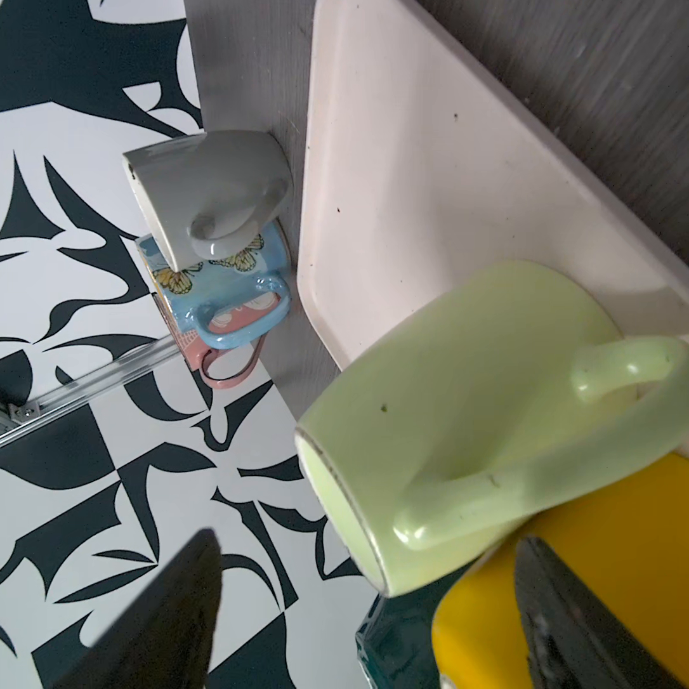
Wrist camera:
How far must I translate sideways so my jaws align with the pale green ceramic mug? Tell me briefly. -> My estimate is 0.032 m to the right.
hmm, the cream plastic tray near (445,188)... left of my hand or right? Tell me briefly. -> My answer: right.
Along the tool's pointing axis, how far past the tip is the cream plastic tray? Tell me briefly. -> 0.128 m or so.
